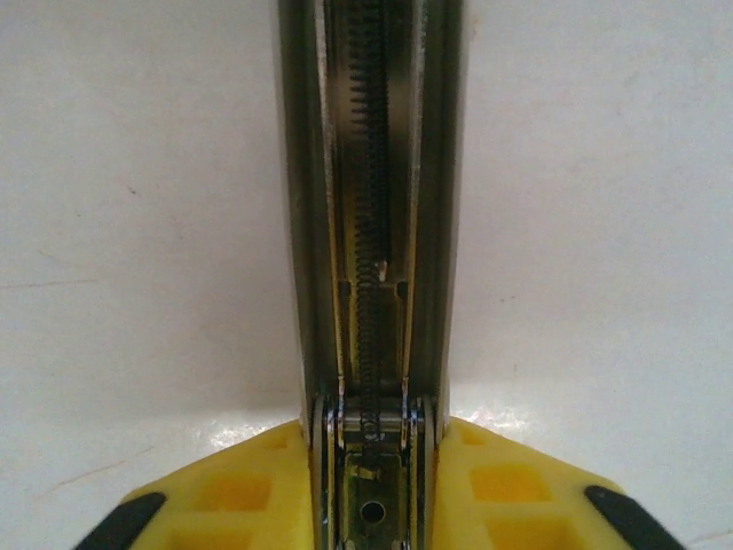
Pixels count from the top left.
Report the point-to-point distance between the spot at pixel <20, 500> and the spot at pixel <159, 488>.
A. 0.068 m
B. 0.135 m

A

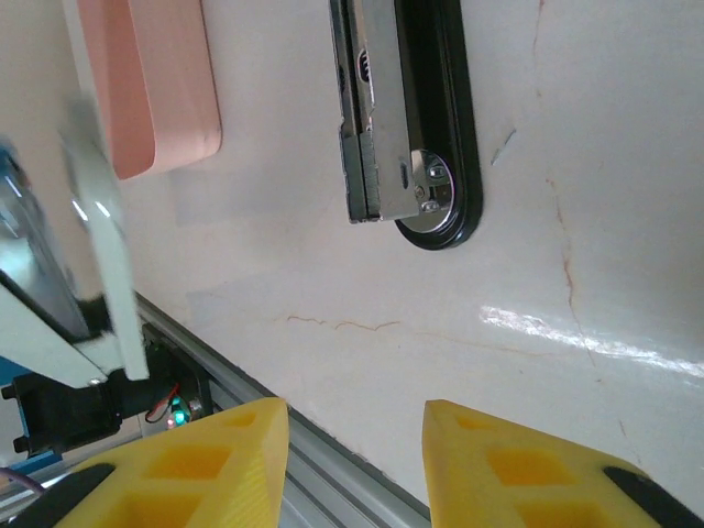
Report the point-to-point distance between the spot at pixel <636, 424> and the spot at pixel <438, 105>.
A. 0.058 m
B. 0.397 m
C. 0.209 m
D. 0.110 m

D

